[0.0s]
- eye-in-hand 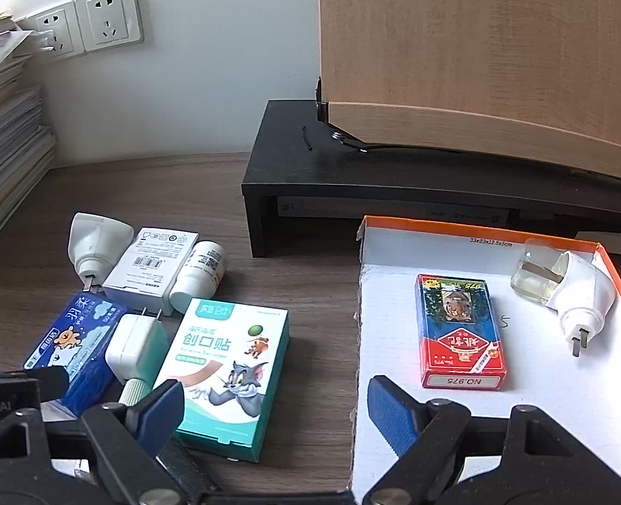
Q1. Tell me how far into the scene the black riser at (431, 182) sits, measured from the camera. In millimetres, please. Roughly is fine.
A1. Around 301 mm.

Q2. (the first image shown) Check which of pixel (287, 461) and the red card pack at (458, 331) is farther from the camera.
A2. Probably the red card pack at (458, 331).

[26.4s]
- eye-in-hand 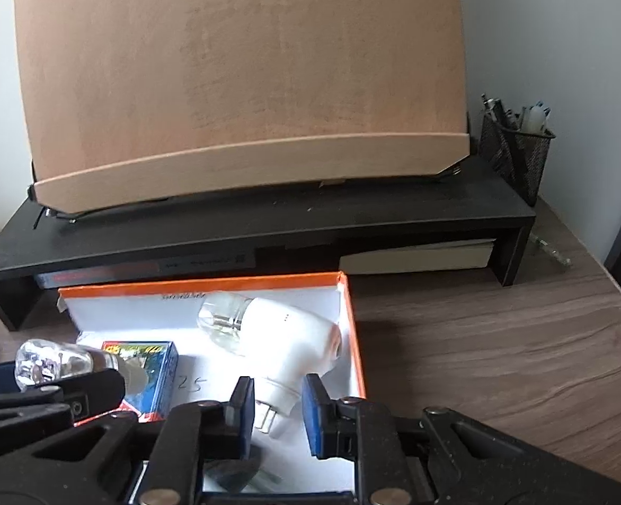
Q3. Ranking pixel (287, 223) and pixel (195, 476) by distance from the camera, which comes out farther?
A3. Pixel (287, 223) is deeper.

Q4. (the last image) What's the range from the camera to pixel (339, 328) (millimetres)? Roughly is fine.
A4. 258 mm.

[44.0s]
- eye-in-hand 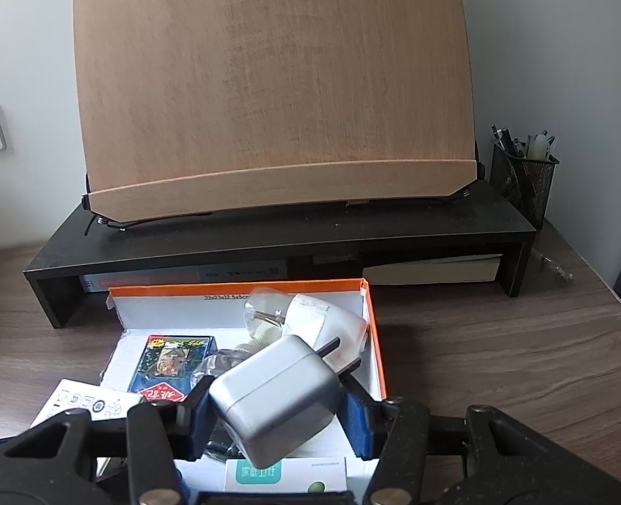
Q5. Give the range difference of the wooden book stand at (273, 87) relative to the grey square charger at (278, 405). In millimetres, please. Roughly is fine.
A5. The wooden book stand at (273, 87) is 229 mm farther back.

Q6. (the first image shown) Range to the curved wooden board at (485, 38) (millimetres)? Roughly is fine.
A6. Approximately 290 mm.

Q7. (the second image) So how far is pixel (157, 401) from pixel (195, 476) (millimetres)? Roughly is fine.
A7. Around 189 mm, point to point.

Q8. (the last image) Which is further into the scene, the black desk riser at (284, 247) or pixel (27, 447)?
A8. The black desk riser at (284, 247) sits farther back.

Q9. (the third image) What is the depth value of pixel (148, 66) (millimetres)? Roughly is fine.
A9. 322 mm from the camera.

